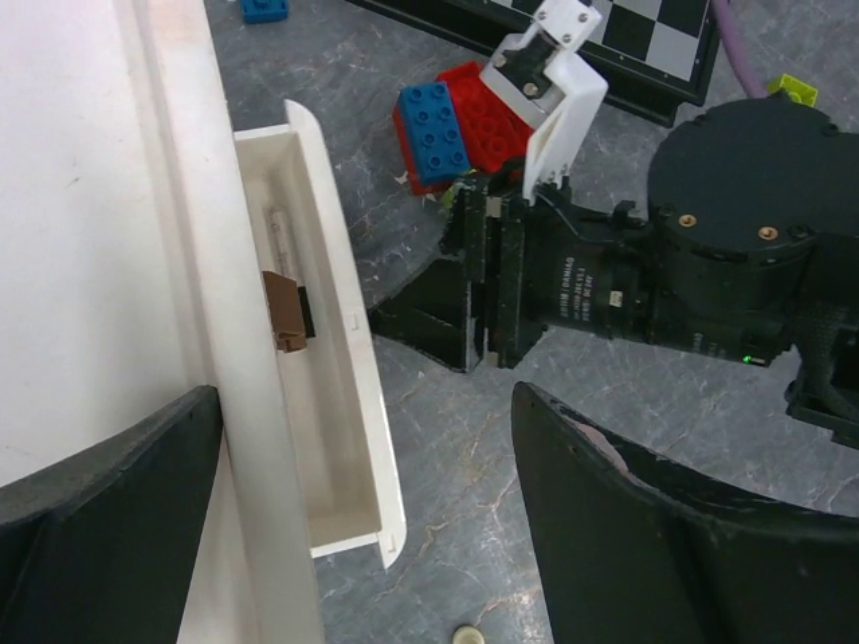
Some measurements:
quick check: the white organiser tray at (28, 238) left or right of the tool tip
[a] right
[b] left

[b]

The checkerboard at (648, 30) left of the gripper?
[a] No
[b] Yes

[a]

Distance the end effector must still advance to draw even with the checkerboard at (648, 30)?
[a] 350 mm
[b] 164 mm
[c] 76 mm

[a]

